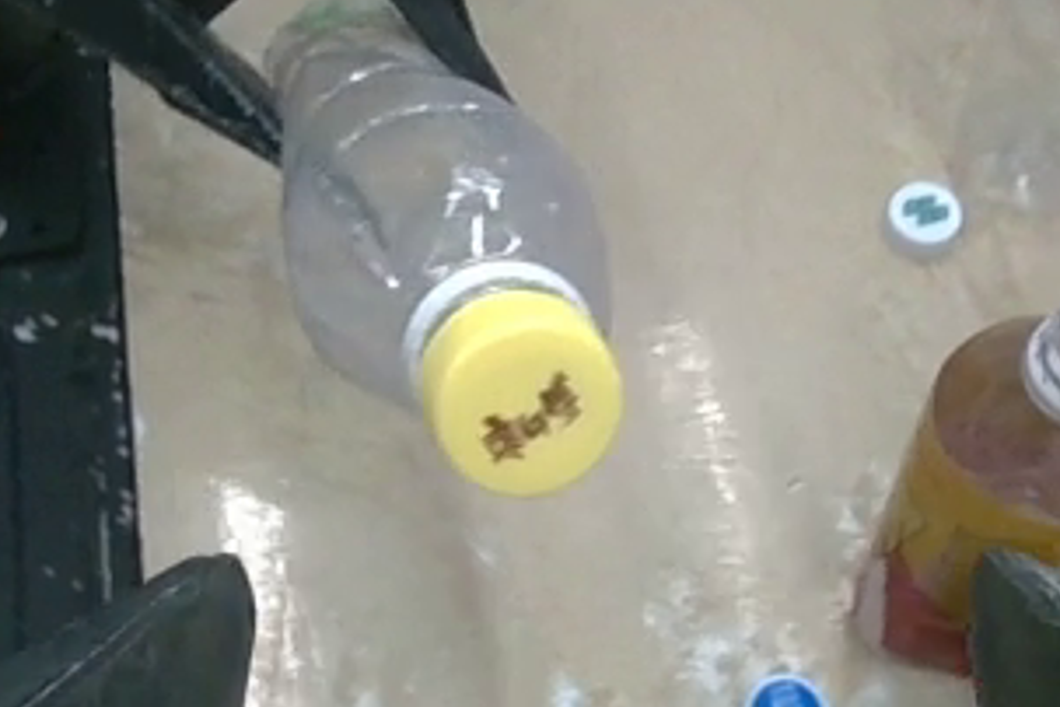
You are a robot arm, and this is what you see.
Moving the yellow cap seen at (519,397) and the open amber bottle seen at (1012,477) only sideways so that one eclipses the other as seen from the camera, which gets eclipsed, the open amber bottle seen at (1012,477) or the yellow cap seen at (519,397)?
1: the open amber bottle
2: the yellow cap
1
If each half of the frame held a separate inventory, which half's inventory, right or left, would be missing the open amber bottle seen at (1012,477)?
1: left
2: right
1
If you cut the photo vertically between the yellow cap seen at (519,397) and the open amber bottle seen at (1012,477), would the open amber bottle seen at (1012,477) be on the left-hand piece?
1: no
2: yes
1
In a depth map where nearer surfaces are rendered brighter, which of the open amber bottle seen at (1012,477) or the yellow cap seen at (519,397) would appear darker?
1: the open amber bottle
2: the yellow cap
1
